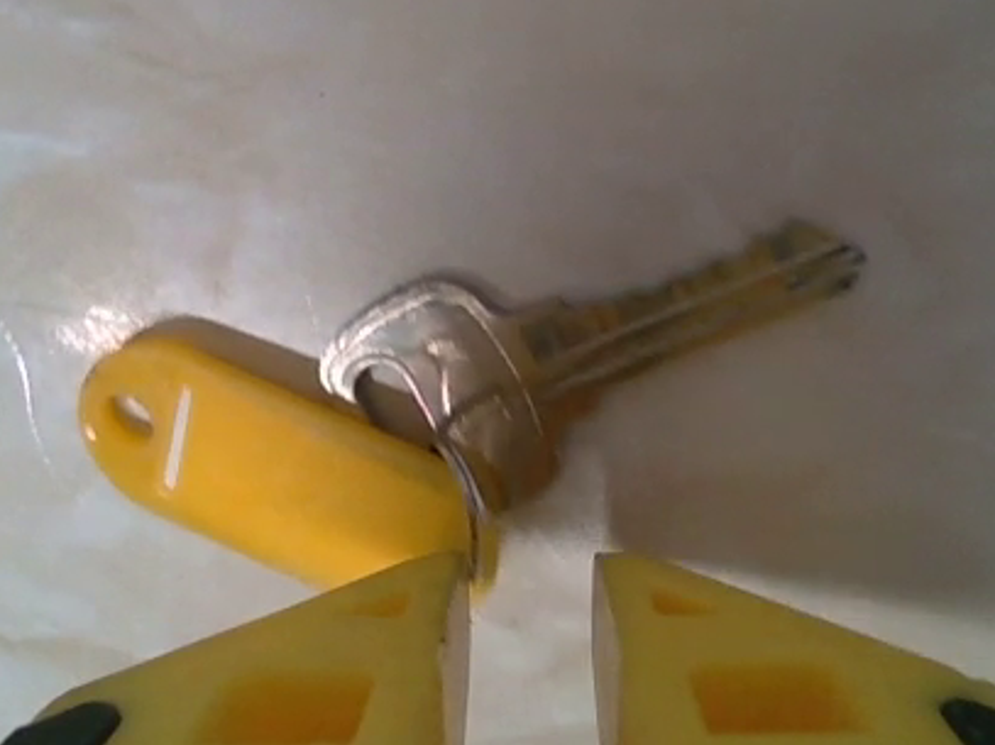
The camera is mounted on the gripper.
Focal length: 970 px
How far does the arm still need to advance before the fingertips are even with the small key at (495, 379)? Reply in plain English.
In the pointing direction, the distance still to close between the jaws and the small key at (495, 379) is 13 mm.

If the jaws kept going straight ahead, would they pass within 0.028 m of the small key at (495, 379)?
yep

